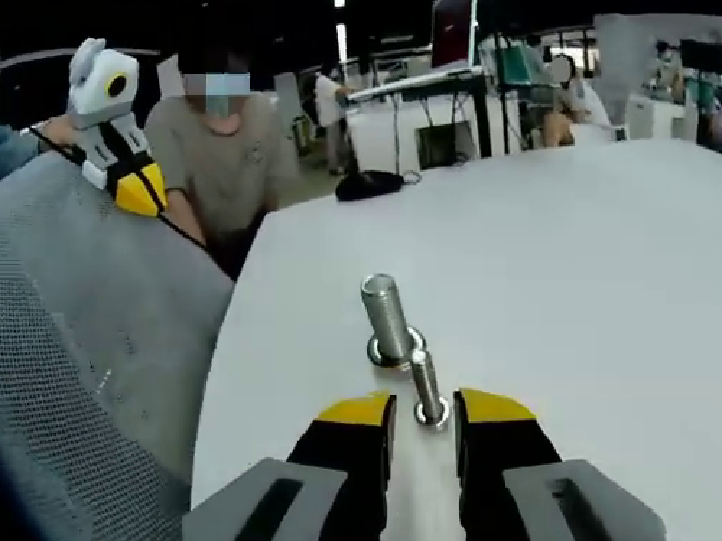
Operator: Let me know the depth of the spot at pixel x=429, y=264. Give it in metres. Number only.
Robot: 0.287
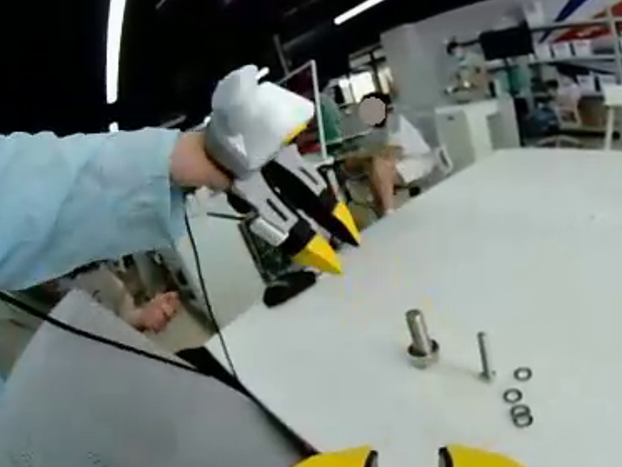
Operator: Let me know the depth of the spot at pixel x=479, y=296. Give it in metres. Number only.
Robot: 0.433
